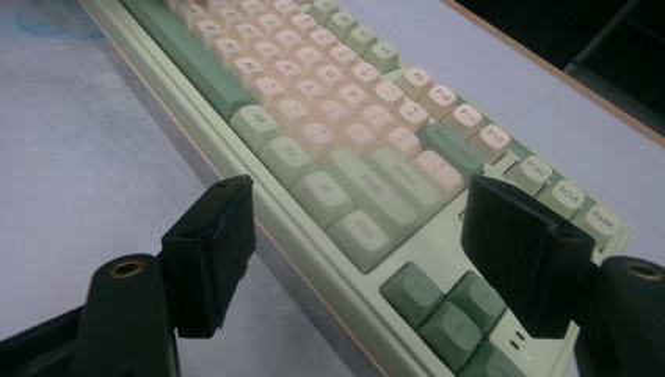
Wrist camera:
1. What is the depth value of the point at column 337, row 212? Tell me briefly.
Depth: 13.7 cm.
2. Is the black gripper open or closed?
Open.
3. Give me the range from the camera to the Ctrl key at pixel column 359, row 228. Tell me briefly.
About 13.3 cm.
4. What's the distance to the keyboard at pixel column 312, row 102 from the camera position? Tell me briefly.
Looks like 17.5 cm.
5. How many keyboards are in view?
One keyboard.
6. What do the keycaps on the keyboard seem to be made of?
The keycaps seem to be made of plastic.
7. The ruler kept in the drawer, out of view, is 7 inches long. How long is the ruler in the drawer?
7 inches.
